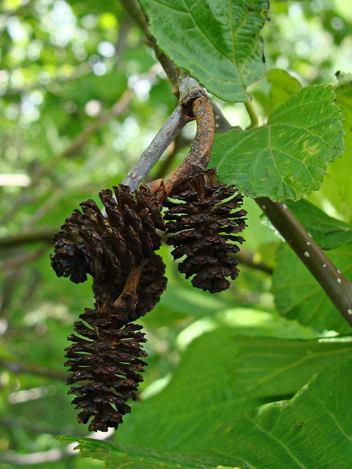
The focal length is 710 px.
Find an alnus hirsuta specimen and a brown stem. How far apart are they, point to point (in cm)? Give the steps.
Alnus hirsuta specimen: pixel (113, 295), depth: about 12.4 cm
Brown stem: pixel (197, 145), depth: about 12.5 cm
Offset across the image: about 3.0 cm
Depth offset = 12.5 - 12.4 = 0.1 cm
Straight-line distance = sqrt(offset across the image^2 + depth offset^2) = sqrt(3.0^2 + 0.1^2) = 3.0 cm
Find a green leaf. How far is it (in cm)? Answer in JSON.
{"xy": [283, 148], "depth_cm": 13.3}
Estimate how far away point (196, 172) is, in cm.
12.4
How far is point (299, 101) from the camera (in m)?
0.137
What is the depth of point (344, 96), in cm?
16.6
